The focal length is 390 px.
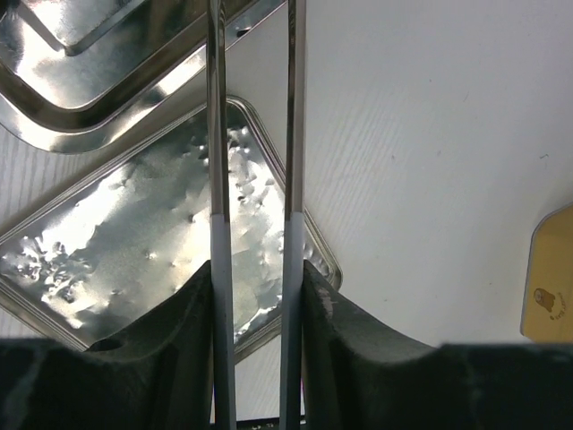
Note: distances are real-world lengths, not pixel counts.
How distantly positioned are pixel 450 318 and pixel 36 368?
438mm

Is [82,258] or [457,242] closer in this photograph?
[82,258]

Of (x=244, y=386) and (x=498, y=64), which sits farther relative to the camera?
(x=244, y=386)

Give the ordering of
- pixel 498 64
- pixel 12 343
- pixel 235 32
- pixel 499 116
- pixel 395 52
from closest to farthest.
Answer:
pixel 12 343 < pixel 235 32 < pixel 395 52 < pixel 498 64 < pixel 499 116

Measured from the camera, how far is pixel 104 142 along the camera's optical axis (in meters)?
0.198

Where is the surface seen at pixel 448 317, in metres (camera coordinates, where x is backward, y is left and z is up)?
(-0.412, -0.169, -0.107)

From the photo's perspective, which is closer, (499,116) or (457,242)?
(499,116)

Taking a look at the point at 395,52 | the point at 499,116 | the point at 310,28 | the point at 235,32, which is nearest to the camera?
the point at 235,32

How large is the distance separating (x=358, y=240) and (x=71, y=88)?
0.736ft

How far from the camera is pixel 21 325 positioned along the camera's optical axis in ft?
0.756

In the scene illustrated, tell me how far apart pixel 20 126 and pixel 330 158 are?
18.4 cm

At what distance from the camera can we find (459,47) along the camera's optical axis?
273 mm

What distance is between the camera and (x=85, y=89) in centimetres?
19.1

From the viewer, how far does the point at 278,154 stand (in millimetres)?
252

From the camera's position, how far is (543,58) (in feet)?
1.011

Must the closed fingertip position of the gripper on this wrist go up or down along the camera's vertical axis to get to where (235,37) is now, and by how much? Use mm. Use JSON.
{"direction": "up", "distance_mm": 114}

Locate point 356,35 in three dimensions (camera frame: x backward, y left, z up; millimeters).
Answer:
(-240, -43, 110)

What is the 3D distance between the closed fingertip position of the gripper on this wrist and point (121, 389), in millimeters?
103

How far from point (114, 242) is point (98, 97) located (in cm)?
8.6

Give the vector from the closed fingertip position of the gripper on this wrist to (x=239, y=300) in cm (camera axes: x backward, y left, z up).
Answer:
(-13.9, 2.4, -4.5)

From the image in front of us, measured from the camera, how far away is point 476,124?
0.310 m

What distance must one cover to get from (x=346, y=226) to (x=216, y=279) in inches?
7.82

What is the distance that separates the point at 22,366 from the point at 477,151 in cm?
34.8

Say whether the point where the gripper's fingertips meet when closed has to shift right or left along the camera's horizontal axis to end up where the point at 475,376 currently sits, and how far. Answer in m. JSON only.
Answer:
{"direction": "right", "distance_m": 0.027}

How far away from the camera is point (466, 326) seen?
1.420 feet

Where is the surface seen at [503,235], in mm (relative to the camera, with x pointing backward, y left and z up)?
(-386, -210, -20)

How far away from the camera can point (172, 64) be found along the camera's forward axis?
19.9 centimetres
